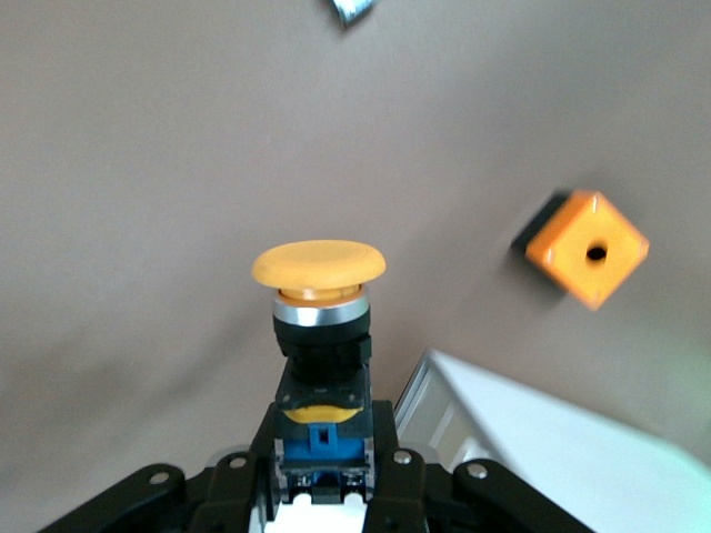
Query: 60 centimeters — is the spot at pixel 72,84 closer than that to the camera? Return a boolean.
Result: True
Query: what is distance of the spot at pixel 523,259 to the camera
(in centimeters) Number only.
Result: 45
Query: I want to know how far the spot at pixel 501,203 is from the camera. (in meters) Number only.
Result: 0.43
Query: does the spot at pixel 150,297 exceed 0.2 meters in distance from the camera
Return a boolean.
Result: True
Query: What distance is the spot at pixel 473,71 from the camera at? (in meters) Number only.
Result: 0.39
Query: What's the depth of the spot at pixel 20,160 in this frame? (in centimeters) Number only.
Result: 37
